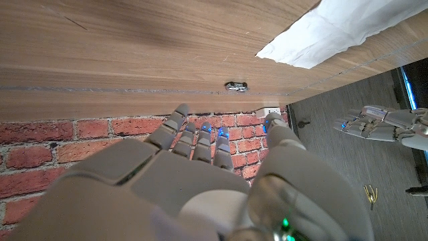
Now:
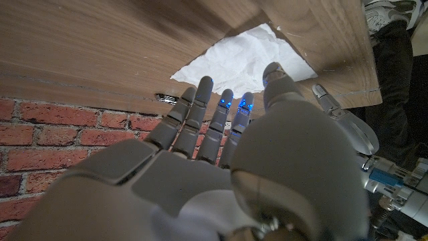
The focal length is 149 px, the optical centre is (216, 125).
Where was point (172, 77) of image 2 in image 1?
[257, 55]
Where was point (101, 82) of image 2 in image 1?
[186, 80]
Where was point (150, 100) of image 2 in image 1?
[216, 93]
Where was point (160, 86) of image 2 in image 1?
[237, 70]
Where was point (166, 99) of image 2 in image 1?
[236, 86]
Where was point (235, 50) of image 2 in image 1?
out of view
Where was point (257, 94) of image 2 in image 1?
[336, 55]
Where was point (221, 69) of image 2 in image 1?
[319, 26]
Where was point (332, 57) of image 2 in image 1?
out of view
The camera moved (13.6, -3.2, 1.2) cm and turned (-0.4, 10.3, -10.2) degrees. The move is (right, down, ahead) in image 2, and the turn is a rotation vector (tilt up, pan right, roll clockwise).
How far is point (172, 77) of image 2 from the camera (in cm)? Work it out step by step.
Same point in image 1: (257, 55)
Lens distortion: small, but non-square pixels can throw off triangulation
Estimated depth ≈ 29.3 cm
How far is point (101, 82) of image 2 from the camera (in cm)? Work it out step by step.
Same point in image 1: (186, 80)
Lens distortion: small
Without the rotation = (186, 80) rotated by (0.4, -10.3, 10.2) degrees = (166, 69)
Shift in x = 166 − 101 = 65 px
Pixels from centre = 166 − 216 = -50 px
Depth = (focal length × move right − pixels from centre × move ahead) / shift = (149 × 13.6 − (-50) × 1.2) / 65 = (2026.4 − (-60)) / 65 = 2086.4 / 65 = 32.1 cm
